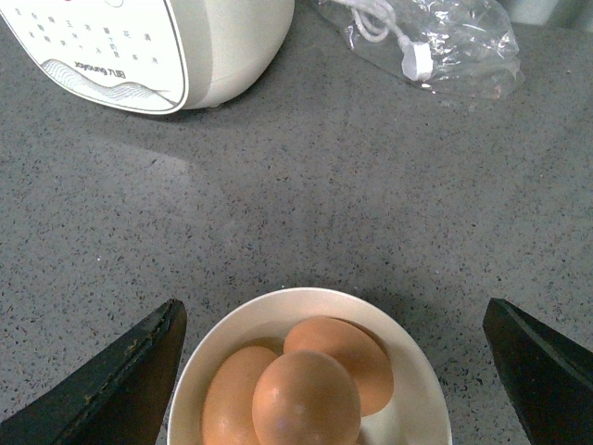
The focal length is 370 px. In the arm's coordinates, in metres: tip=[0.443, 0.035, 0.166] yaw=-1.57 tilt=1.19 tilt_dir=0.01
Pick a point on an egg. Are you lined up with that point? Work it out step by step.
Egg: at (306, 400)
Going straight down, the gripper lands at: (320, 359)
Offset right in the image: about -0.005 m
Offset up in the image: about -0.014 m
Image right, in the arm's axes = (cos(yaw), sin(yaw)) = (cos(-1.57), sin(-1.57)) = (0.001, -1.000)
Image up, in the arm's axes = (-sin(yaw), cos(yaw)) = (1.000, 0.001)
Move = offset right * image right + offset up * image up = -0.005 * (0.001, -1.000) + (-0.014) * (1.000, 0.001) = (-0.014, 0.005) m
New position = tip + move = (0.443, 0.035) + (-0.014, 0.005) = (0.429, 0.040) m
Distance to move = sqrt((-0.014)^2 + 0.005^2) = 0.015 m
Lined up (within 0.02 m)? 0.015 < 0.02, so yes
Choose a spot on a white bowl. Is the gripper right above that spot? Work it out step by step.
White bowl: at (408, 352)
Going straight down, the gripper lands at: (320, 359)
Offset right in the image: about 0.041 m
Offset up in the image: about 0.015 m
Image right, in the arm's axes = (cos(yaw), sin(yaw)) = (cos(-1.57), sin(-1.57)) = (0.001, -1.000)
Image up, in the arm's axes = (-sin(yaw), cos(yaw)) = (1.000, 0.001)
Move = offset right * image right + offset up * image up = 0.041 * (0.001, -1.000) + 0.015 * (1.000, 0.001) = (0.015, -0.041) m
New position = tip + move = (0.443, 0.035) + (0.015, -0.041) = (0.458, -0.006) m
Distance to move = sqrt(0.015^2 + (-0.041)^2) = 0.044 m
Lined up (within 0.02 m)? 0.044 >= 0.02, so no
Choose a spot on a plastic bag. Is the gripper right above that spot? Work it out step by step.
Plastic bag: at (426, 42)
Going straight down, the gripper lands at: (320, 359)
Offset right in the image: about 0.106 m
Offset up in the image: about 0.298 m
Image right, in the arm's axes = (cos(yaw), sin(yaw)) = (cos(-1.57), sin(-1.57)) = (0.001, -1.000)
Image up, in the arm's axes = (-sin(yaw), cos(yaw)) = (1.000, 0.001)
Move = offset right * image right + offset up * image up = 0.106 * (0.001, -1.000) + 0.298 * (1.000, 0.001) = (0.298, -0.106) m
New position = tip + move = (0.443, 0.035) + (0.298, -0.106) = (0.741, -0.071) m
Distance to move = sqrt(0.298^2 + (-0.106)^2) = 0.316 m
Lined up (within 0.02 m)? 0.316 >= 0.02, so no
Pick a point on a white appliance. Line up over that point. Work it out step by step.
White appliance: at (140, 47)
Going straight down, the gripper lands at: (320, 359)
Offset right in the image: about -0.117 m
Offset up in the image: about 0.203 m
Image right, in the arm's axes = (cos(yaw), sin(yaw)) = (cos(-1.57), sin(-1.57)) = (0.001, -1.000)
Image up, in the arm's axes = (-sin(yaw), cos(yaw)) = (1.000, 0.001)
Move = offset right * image right + offset up * image up = -0.117 * (0.001, -1.000) + 0.203 * (1.000, 0.001) = (0.203, 0.117) m
New position = tip + move = (0.443, 0.035) + (0.203, 0.117) = (0.646, 0.152) m
Distance to move = sqrt(0.203^2 + 0.117^2) = 0.234 m
Lined up before moving (within 0.02 m)? 0.234 >= 0.02, so no
